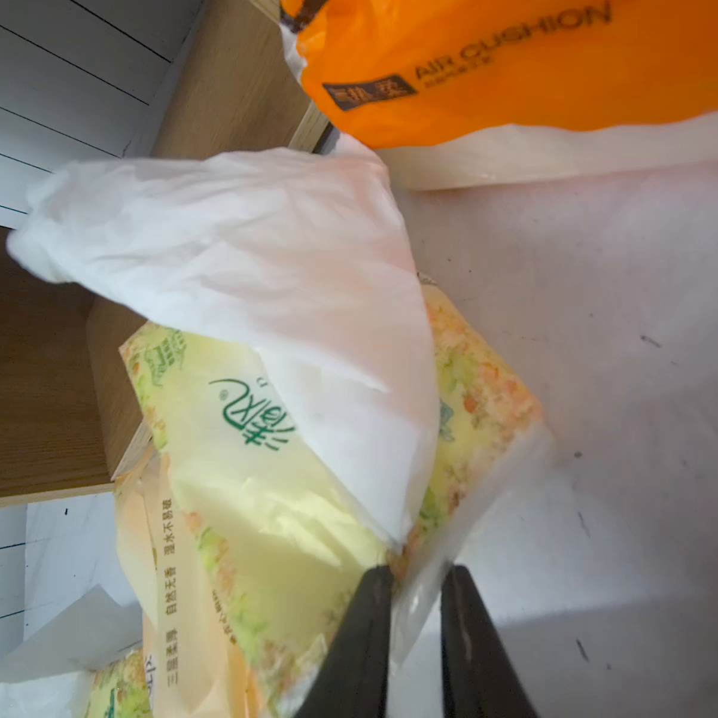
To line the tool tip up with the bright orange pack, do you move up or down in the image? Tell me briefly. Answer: Up, in the camera frame.
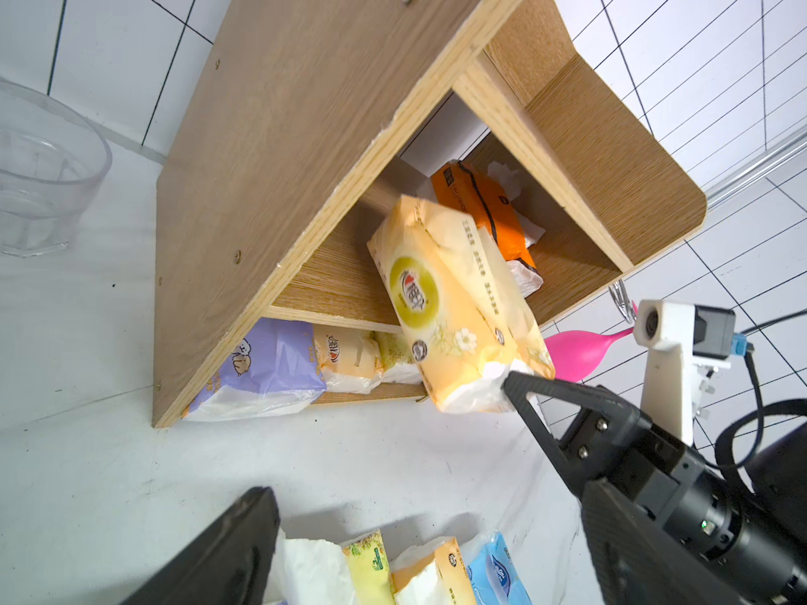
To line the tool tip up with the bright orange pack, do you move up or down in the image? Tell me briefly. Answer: Up, in the camera frame.
